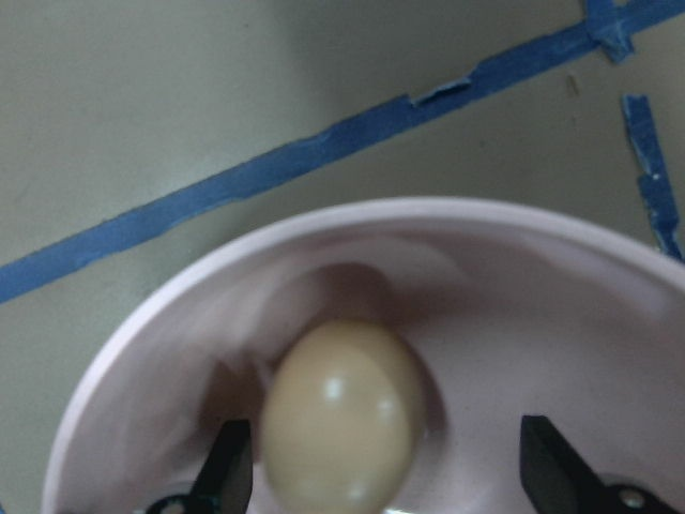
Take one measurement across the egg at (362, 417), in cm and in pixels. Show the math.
Physical span ≈ 5.1 cm
Opposite edges: (260, 417), (425, 417)
Span in pixels = 425 − 260 = 165 px
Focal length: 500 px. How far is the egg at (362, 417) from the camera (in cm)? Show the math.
Depth = focal length × physical span ÷ span in pixels = 500 × 5.1 ÷ 165 = 15.5 cm
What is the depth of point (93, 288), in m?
0.150
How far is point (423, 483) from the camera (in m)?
0.164
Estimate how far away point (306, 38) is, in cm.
14.1
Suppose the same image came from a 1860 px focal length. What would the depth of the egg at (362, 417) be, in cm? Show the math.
Depth = focal length × physical span ÷ span in pixels = 1860 × 5.1 ÷ 165 = 57.5 cm
